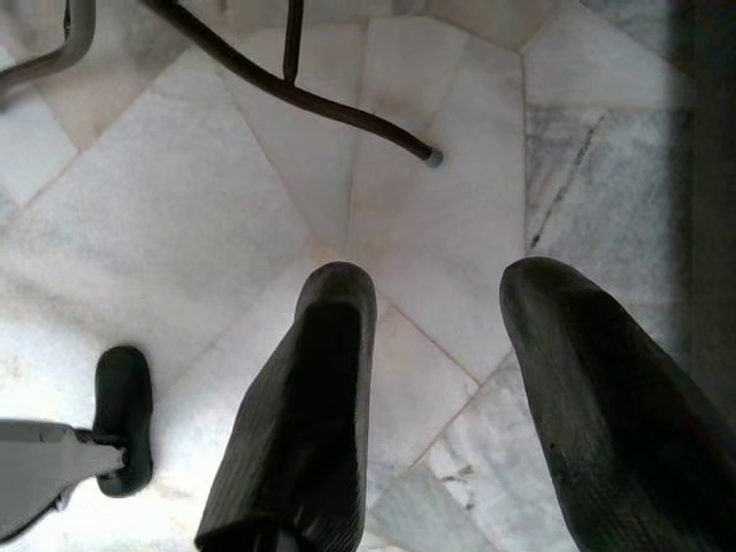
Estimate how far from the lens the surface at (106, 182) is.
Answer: 64.3 cm from the camera.
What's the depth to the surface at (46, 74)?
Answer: Depth: 53.7 cm.
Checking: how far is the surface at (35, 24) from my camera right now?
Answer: Roughly 65.3 cm.
